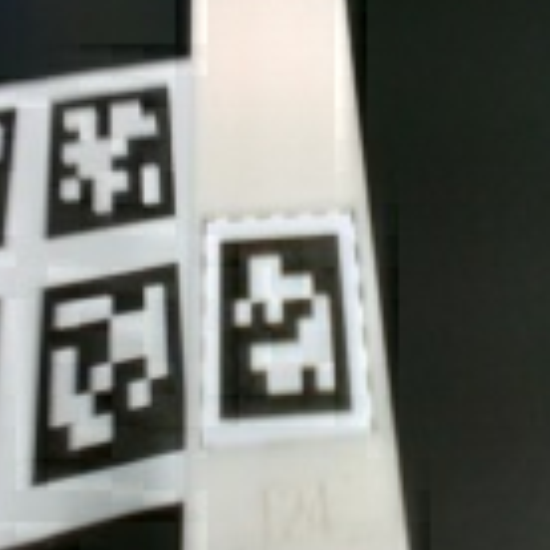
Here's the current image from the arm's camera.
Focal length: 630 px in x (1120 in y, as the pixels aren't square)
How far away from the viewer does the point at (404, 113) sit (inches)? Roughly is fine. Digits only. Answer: 10
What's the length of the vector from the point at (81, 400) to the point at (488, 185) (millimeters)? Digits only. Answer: 156
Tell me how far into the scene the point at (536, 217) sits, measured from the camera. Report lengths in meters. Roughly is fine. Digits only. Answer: 0.24
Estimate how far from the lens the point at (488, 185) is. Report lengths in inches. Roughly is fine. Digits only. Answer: 10
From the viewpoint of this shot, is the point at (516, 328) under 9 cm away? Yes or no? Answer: no
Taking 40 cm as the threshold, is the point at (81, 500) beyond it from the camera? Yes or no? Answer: no
